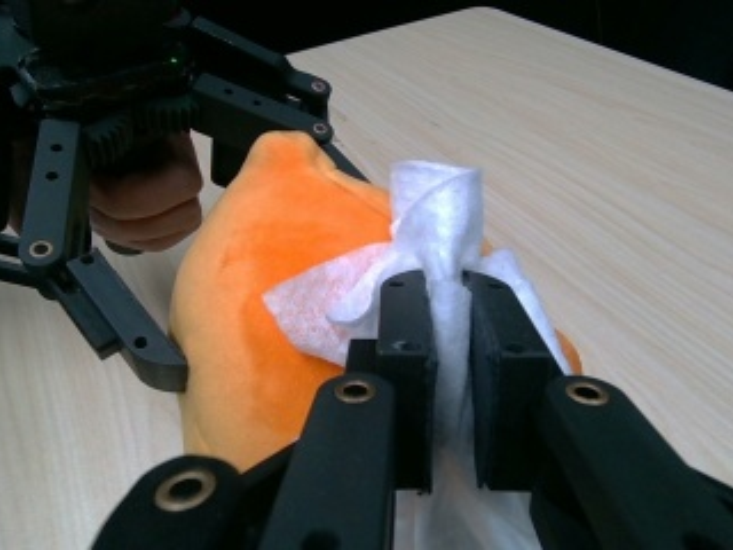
- Tell me how far into the scene pixel (328,397) sits, measured from the camera.
- 6.6 cm.
- How far is pixel (344,493) from me, looking through this camera?
- 5.0 cm.
- Tell me the distance from the viewpoint to pixel (690,338).
- 24.4 cm.
- Farther one, pixel (51,228) or pixel (111,374)?
- Pixel (111,374).
- How far is pixel (344,493) away from pixel (328,397)?
- 1.7 cm.
